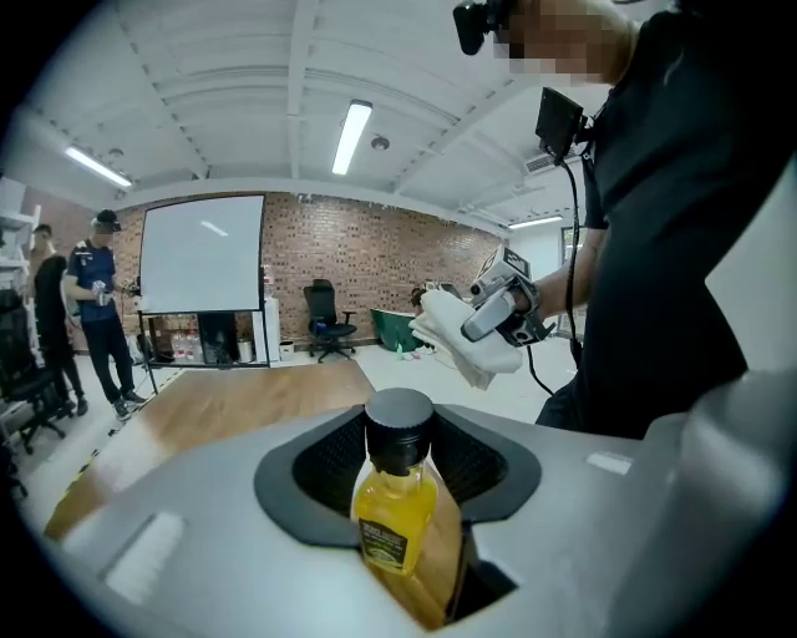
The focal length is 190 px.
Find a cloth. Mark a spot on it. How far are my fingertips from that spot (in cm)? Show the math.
Where the fingertips would meet: pixel (411, 402), depth ~ 11.0 cm
Cloth: pixel (455, 333), depth ~ 22.1 cm
Ahead = object depth - fingertip depth = 22.1 - 11.0 = 11.1 cm
Right of the fingertips ~ 6.1 cm
Down from the fingertips ~ -3.2 cm
Total distance = sqrt(ahead**2 + right**2 + down**2) = sqrt(11.1**2 + 6.1**2 + (-3.2)**2) = 13.1 cm
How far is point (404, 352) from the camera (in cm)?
294.3
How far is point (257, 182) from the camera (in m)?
2.103
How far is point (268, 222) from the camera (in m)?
2.349
